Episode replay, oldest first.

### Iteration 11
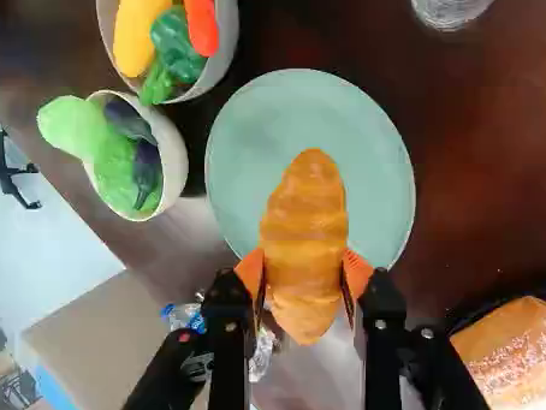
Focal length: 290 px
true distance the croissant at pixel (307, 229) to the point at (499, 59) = 204 mm.
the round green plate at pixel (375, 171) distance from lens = 273 mm.
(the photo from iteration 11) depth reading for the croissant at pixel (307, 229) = 161 mm.
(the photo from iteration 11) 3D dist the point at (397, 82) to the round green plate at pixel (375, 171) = 81 mm.

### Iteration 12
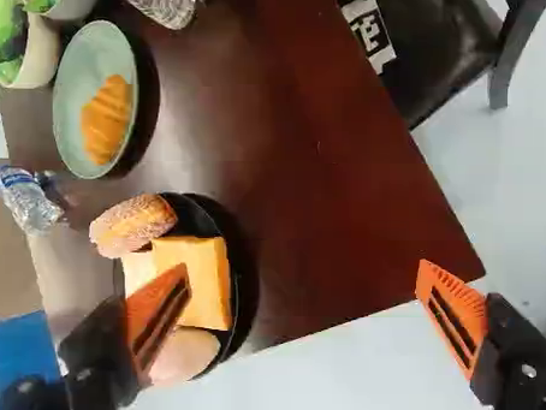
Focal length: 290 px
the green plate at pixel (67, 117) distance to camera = 570 mm.
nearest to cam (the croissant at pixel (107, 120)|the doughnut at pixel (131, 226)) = The doughnut.
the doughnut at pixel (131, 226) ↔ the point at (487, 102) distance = 966 mm.
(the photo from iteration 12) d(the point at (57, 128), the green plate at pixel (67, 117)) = 28 mm.
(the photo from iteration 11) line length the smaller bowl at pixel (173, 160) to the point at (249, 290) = 260 mm.
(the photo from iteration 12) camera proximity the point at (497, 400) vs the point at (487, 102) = The point at (497, 400).
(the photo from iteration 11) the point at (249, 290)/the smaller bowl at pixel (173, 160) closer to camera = The point at (249, 290).
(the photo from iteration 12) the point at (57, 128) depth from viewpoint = 571 mm.
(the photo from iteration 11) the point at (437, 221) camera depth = 262 mm.
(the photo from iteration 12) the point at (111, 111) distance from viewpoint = 457 mm.
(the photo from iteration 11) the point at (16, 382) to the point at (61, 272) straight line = 4071 mm.
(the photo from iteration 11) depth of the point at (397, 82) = 248 mm.
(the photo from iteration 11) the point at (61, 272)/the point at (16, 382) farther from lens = The point at (16, 382).
